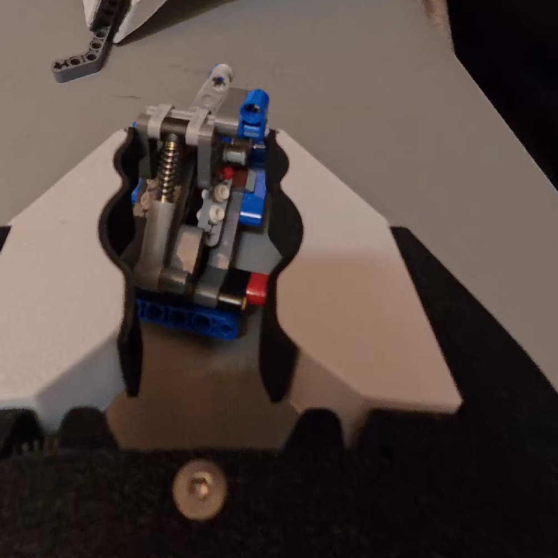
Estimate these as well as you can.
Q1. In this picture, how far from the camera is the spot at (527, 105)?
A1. 10.4 inches

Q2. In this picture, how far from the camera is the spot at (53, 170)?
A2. 6.8 inches

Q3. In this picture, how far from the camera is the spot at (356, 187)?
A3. 8.0 inches

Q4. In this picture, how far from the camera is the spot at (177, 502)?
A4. 2.1 inches

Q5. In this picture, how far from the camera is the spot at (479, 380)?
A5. 3.0 inches

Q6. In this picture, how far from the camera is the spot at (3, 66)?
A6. 7.2 inches

